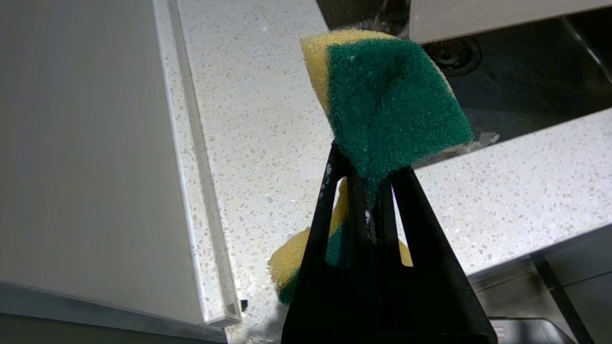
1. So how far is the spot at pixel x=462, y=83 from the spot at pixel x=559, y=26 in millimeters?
241 mm
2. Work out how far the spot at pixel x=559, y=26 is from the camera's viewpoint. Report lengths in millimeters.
692 mm
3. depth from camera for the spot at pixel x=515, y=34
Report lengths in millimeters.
698 mm
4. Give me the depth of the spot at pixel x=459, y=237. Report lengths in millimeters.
302 mm
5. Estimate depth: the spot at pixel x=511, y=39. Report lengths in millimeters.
691 mm
